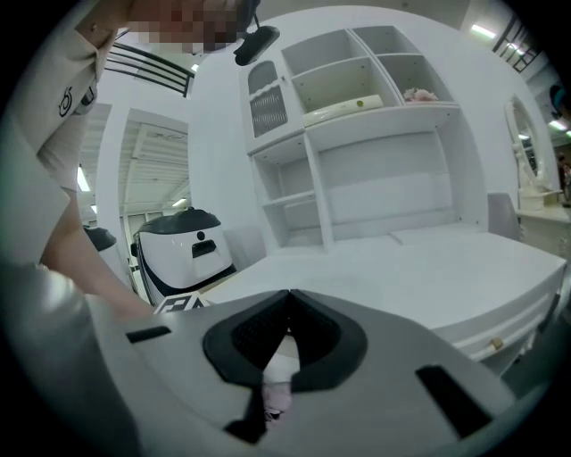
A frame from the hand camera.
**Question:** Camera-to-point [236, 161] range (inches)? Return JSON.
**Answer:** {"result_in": 38.4}

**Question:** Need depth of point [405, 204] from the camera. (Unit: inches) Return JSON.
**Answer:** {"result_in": 21.4}

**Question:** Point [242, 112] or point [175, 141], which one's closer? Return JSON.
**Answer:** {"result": "point [242, 112]"}

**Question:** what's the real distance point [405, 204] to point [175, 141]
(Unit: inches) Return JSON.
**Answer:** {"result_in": 125.0}

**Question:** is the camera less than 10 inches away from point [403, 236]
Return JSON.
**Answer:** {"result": false}

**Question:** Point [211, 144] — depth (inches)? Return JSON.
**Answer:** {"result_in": 43.6}

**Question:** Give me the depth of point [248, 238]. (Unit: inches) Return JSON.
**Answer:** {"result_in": 40.9}

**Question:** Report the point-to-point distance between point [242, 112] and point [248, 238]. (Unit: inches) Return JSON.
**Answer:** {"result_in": 33.7}

